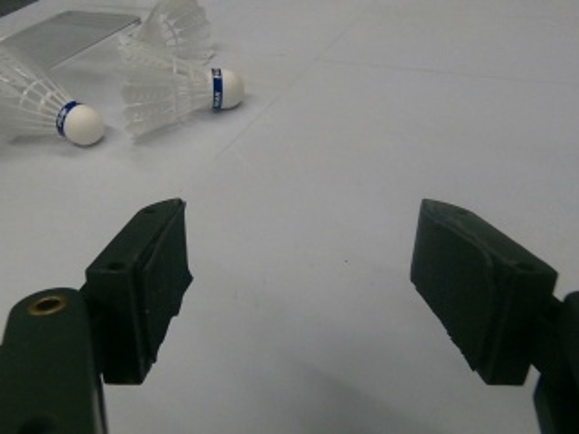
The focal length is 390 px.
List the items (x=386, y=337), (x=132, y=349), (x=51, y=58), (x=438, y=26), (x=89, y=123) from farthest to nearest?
(x=51, y=58) → (x=438, y=26) → (x=89, y=123) → (x=386, y=337) → (x=132, y=349)

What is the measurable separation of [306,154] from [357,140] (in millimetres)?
30

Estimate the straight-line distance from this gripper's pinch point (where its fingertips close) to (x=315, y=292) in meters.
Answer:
0.051

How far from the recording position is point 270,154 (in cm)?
22.6

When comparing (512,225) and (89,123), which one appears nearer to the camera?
(512,225)

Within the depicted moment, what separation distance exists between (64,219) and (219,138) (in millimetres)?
100

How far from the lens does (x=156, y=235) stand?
8.1 cm

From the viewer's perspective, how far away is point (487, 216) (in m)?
0.177

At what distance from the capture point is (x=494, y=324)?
2.89 inches

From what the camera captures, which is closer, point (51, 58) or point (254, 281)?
point (254, 281)

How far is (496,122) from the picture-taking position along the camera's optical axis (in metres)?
0.226

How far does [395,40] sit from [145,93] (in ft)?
0.659

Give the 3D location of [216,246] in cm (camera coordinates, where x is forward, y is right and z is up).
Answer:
(18.0, -3.4, -1.4)

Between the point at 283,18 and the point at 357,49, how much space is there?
0.357 ft

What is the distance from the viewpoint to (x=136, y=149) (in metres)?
0.246

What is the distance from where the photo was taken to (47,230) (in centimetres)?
20.0

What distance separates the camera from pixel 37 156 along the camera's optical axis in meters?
0.255

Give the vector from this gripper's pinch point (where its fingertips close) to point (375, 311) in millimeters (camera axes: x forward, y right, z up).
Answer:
(36, 29, -29)

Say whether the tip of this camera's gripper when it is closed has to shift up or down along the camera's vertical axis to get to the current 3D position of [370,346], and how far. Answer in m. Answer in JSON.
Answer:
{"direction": "down", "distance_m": 0.039}

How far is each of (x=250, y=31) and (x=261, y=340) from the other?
0.311 m

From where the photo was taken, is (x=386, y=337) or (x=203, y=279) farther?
(x=203, y=279)

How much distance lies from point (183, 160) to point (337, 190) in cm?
9.6

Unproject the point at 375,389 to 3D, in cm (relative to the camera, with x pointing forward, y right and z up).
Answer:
(12.9, 2.8, -5.6)

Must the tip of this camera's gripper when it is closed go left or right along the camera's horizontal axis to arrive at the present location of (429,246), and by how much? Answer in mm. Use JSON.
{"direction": "right", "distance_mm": 30}

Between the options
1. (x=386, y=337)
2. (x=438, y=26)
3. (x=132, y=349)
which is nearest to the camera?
(x=132, y=349)

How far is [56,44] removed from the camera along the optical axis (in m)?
0.412

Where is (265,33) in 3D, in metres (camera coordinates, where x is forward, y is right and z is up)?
(0.357, -0.023, 0.168)
